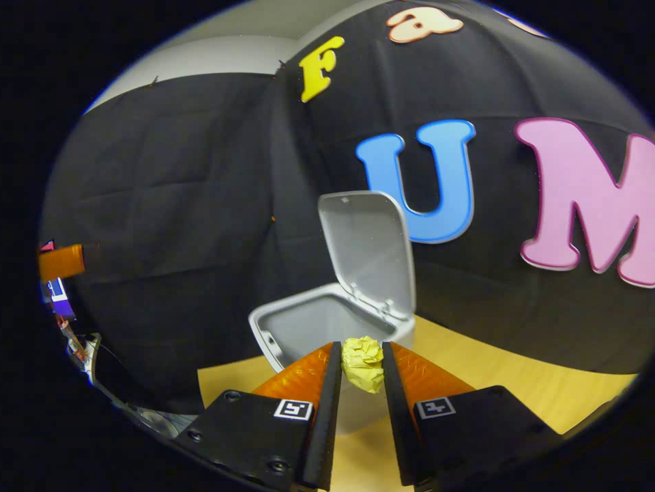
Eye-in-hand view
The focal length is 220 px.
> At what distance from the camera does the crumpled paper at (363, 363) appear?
11.4 cm
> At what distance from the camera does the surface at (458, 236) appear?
43.2 cm
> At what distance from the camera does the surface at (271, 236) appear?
94.2 cm
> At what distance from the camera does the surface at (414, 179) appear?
49.6 cm
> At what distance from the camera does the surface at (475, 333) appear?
42.8 cm
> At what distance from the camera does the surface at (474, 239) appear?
39.1 cm
